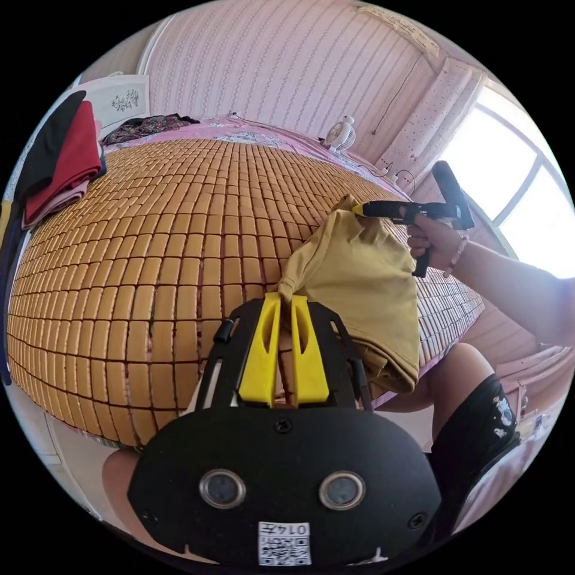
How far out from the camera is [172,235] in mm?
236

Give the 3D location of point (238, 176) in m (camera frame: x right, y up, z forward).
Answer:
(-0.147, 0.342, 0.416)

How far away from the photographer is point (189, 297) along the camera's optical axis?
20.2 cm

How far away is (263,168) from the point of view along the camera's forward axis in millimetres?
501

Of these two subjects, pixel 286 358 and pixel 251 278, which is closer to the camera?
pixel 286 358

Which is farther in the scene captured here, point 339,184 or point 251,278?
point 339,184

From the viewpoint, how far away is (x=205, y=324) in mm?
193

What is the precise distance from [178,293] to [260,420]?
209 millimetres

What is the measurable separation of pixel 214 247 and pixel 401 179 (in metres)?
2.59

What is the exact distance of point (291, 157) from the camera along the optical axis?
26.21 inches

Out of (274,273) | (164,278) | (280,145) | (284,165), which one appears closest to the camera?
(164,278)

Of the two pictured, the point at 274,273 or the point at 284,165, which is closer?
the point at 274,273

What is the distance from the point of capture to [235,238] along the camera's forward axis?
10.92 inches

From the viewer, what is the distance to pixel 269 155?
607mm

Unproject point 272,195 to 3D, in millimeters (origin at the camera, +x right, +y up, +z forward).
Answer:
(-43, 256, 399)

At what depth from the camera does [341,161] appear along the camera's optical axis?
1.03 meters

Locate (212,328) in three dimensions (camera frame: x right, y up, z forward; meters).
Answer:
(-0.093, -0.043, 0.194)

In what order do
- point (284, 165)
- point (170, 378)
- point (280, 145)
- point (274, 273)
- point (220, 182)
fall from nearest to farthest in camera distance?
point (170, 378) → point (274, 273) → point (220, 182) → point (284, 165) → point (280, 145)

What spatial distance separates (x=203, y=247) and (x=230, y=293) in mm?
100

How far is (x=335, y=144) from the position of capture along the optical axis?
1098 millimetres

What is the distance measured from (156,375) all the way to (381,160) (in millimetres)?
3234

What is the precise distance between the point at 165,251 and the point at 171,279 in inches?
2.34

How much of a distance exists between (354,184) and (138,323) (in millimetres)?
975
